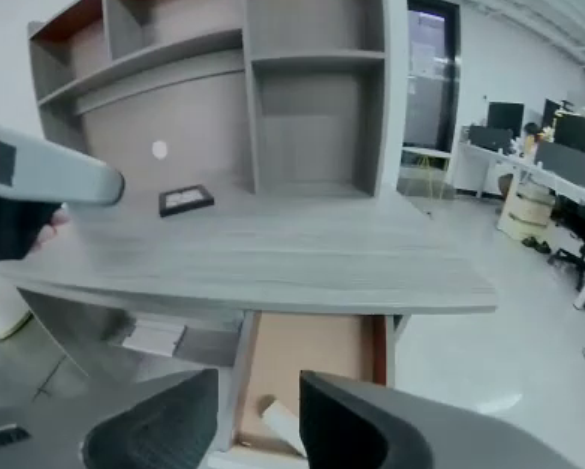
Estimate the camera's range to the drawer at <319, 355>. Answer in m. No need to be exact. Its depth is about 0.30 m.
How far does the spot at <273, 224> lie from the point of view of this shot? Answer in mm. Depth: 360 mm.
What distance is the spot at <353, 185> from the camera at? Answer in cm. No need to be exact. That's 57 cm.
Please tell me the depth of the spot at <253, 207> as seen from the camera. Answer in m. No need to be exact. That's 0.43 m.
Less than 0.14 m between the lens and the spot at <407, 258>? Nope.
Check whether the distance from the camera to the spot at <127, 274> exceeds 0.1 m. Yep.
